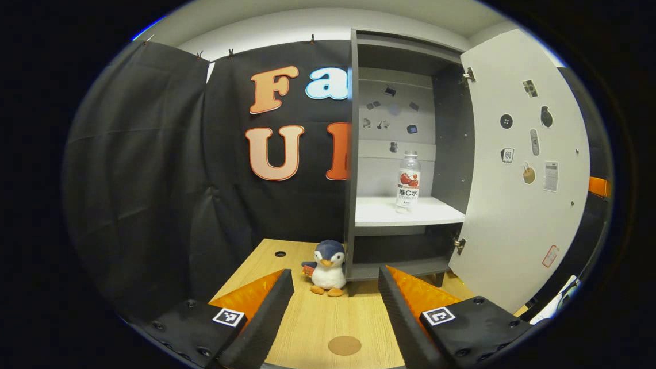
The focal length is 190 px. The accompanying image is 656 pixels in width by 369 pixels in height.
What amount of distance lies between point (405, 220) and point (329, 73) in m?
0.888

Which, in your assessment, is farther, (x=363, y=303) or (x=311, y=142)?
(x=311, y=142)

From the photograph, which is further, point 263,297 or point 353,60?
point 353,60

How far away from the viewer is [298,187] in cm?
92.7

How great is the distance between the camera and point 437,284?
0.493 m

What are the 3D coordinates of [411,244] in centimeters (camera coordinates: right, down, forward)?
(32.9, 26.9, 63.8)

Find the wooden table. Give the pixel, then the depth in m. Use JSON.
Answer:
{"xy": [323, 323], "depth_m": 0.399}

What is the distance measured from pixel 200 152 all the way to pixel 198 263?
717mm

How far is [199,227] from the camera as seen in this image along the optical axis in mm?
818

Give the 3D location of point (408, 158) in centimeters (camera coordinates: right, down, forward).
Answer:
(22.5, -8.5, 47.6)

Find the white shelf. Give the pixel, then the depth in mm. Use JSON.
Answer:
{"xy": [404, 211], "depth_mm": 502}

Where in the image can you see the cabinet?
(407, 151)

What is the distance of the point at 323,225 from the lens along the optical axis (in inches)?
37.52

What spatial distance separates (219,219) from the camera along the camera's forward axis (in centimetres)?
94.0

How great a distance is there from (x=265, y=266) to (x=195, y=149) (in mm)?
789

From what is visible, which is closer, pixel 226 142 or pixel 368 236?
pixel 368 236

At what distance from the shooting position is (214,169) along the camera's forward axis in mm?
903

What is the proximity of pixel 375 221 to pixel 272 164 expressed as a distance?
0.669 m

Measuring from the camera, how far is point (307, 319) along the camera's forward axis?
415 mm

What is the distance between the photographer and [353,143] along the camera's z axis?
398mm
